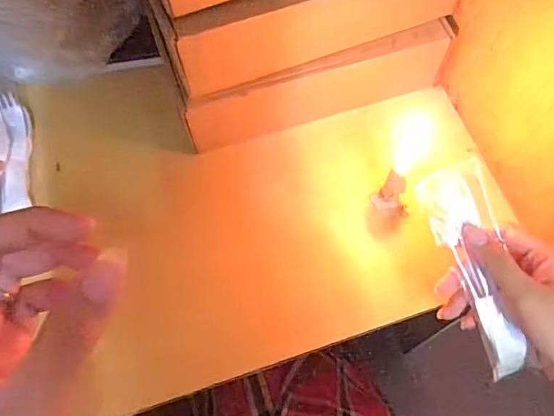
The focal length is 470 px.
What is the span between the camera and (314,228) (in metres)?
0.47

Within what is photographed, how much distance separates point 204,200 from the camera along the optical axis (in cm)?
48.5

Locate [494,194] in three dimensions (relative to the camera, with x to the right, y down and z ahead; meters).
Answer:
(0.220, -0.014, 0.469)

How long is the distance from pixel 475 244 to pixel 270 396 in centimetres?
25.3

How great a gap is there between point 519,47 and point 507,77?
1.16 inches

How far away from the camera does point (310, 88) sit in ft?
1.83

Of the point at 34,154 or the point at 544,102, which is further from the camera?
the point at 34,154

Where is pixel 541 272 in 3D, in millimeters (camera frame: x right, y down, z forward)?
(175, 43, 304)

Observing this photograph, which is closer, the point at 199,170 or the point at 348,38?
the point at 348,38

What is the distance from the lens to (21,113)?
0.49 m

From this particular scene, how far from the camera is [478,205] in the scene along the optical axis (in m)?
0.33

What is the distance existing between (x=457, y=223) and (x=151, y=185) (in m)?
0.30

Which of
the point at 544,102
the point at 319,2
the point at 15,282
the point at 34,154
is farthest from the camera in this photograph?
the point at 34,154

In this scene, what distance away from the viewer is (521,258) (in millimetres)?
322

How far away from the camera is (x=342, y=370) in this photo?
0.51 meters

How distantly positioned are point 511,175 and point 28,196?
45.7 centimetres

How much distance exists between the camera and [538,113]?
15.51 inches

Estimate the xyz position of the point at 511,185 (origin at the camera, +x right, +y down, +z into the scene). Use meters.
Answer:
(0.226, -0.021, 0.446)

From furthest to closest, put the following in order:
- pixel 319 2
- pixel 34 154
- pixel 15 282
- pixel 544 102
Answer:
pixel 34 154 → pixel 319 2 → pixel 544 102 → pixel 15 282

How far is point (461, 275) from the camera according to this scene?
13.43 inches

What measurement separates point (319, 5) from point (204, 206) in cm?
21.8

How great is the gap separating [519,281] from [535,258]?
27 millimetres

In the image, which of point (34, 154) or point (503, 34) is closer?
point (503, 34)
